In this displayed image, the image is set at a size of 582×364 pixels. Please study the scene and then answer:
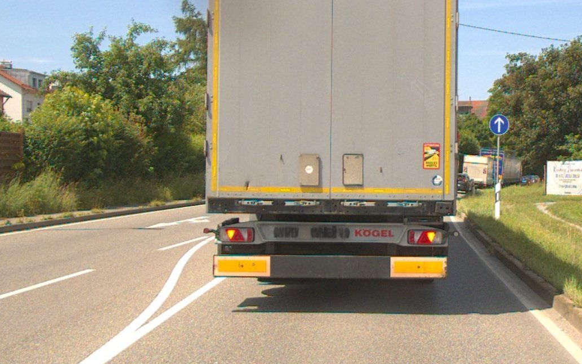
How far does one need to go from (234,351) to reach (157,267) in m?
6.07

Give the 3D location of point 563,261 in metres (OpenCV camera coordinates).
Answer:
(3.73, 1.05, 12.16)

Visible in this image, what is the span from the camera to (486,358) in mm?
7079

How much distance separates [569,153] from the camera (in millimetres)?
51271

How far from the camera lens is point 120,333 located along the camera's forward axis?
8.39 meters

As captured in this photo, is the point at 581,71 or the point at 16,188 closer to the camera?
the point at 16,188

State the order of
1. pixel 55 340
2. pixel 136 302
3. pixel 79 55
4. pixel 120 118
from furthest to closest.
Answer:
pixel 79 55
pixel 120 118
pixel 136 302
pixel 55 340

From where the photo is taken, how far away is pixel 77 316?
30.2 ft

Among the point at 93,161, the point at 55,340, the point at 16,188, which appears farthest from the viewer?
the point at 93,161

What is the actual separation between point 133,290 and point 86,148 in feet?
55.8

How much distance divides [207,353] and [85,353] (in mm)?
973

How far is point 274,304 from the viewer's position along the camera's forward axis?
32.0ft

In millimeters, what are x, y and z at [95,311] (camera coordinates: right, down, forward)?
(-1988, 1264, 9642)

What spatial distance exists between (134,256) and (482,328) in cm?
800

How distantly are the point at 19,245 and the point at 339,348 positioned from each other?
1060 cm

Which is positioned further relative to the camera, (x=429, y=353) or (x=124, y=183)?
(x=124, y=183)

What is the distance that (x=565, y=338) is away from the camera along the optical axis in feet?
25.8

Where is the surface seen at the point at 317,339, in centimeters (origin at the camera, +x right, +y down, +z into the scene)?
(25, 141, 859)

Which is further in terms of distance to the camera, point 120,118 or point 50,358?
point 120,118

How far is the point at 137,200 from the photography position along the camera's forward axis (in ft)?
101

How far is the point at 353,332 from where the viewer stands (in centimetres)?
828

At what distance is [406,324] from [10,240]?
36.1 feet

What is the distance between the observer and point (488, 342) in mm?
7883
